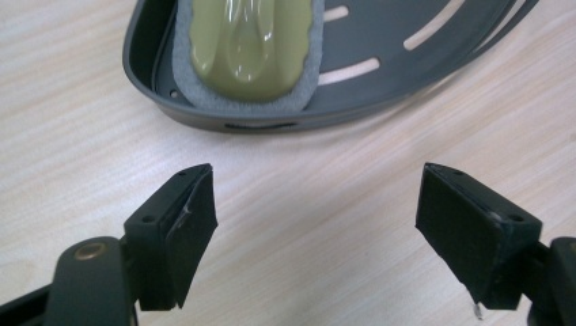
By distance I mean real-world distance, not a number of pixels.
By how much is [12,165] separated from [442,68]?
0.262 meters

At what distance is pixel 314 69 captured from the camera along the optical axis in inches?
6.36

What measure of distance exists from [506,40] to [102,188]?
0.280 metres

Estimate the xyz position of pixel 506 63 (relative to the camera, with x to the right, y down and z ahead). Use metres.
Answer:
(0.153, -0.070, 0.205)

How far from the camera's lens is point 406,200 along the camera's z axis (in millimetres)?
187

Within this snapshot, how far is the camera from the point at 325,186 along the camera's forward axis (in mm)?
180

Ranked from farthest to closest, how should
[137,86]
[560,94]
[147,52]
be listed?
[560,94] > [147,52] > [137,86]

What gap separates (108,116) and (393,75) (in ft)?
0.575

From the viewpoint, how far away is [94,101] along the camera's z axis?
6.56 inches

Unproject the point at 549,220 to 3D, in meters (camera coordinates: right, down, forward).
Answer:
(0.179, 0.039, 0.200)

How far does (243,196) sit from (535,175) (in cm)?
19.9

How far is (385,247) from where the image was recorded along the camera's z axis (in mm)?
183

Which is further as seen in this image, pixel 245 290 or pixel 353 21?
pixel 353 21

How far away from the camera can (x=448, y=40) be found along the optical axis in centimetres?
20.0

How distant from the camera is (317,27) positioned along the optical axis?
16.5cm

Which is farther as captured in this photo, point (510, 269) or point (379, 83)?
point (379, 83)

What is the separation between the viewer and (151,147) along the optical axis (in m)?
0.168

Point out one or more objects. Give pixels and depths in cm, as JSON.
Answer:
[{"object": "rack", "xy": [204, 116], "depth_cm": 14.7}, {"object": "sponge", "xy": [250, 42], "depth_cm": 13.7}]
